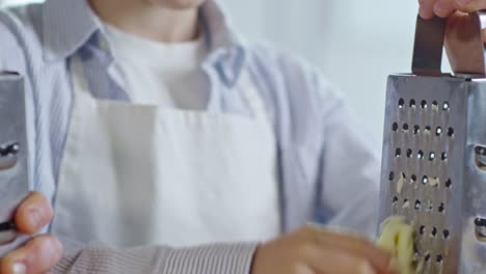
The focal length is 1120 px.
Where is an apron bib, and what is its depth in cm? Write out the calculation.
Pixel: (166, 172)
Edges: (60, 168), (276, 179)
Size in pixels = sqrt((276 - 60)^2 + (179 - 168)^2) = 216 px
True size: about 25.6 cm
Depth = focal length * true size / size in pixels = 1120 * 25.6 / 216 = 132.7 cm
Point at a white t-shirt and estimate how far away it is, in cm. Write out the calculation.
Pixel: (159, 71)
Edges: (111, 48), (208, 91)
Size in pixels = sqrt((208 - 111)^2 + (91 - 48)^2) = 106 px
True size: about 13.0 cm
Depth = focal length * true size / size in pixels = 1120 * 13.0 / 106 = 137.4 cm
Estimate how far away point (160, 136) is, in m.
1.332
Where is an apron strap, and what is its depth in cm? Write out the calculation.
Pixel: (78, 76)
Edges: (74, 55), (82, 92)
Size in pixels = sqrt((82 - 74)^2 + (92 - 55)^2) = 38 px
True size: about 4.5 cm
Depth = focal length * true size / size in pixels = 1120 * 4.5 / 38 = 132.6 cm
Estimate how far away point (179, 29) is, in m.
1.416
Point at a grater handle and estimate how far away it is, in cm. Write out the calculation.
Pixel: (429, 46)
Edges: (425, 74), (433, 18)
Size in pixels = sqrt((433 - 425)^2 + (74 - 18)^2) = 57 px
True size: about 5.0 cm
Depth = focal length * true size / size in pixels = 1120 * 5.0 / 57 = 98.2 cm
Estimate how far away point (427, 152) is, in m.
0.972
